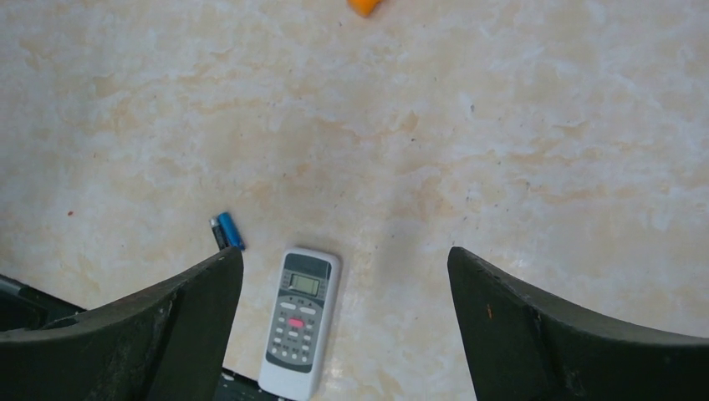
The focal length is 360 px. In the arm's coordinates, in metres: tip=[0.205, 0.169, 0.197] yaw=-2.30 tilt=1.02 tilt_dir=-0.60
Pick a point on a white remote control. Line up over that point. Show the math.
White remote control: at (306, 294)
Going straight down, the gripper lands at: (391, 253)
Error right in the picture: about -0.075 m
Error up in the picture: about -0.038 m
Picture right, in the arm's axes = (cos(yaw), sin(yaw)) = (cos(-2.30), sin(-2.30)) = (-0.666, -0.746)
Picture up, in the arm's axes = (-sin(yaw), cos(yaw)) = (0.746, -0.666)
Move = error right * picture right + error up * picture up = -0.075 * (-0.666, -0.746) + (-0.038) * (0.746, -0.666) = (0.022, 0.081) m
Goal = tip + move = (0.205, 0.169) + (0.022, 0.081) = (0.227, 0.250) m
Length of the move = sqrt(0.022^2 + 0.081^2) = 0.084 m
Lined up to begin with (within 0.02 m)? 0.084 >= 0.02, so no
